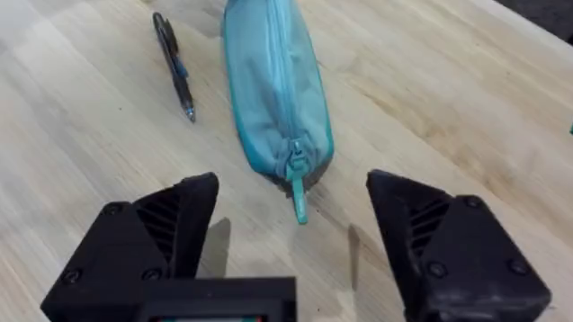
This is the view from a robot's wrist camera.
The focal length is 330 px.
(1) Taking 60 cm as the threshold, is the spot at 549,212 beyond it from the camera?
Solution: No.
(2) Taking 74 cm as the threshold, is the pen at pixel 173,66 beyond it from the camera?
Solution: No.
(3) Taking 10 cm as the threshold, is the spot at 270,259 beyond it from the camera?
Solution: Yes.
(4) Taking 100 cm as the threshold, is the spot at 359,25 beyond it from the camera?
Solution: No.
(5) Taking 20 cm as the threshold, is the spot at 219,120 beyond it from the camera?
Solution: Yes.
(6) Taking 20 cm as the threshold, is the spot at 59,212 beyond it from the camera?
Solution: Yes.
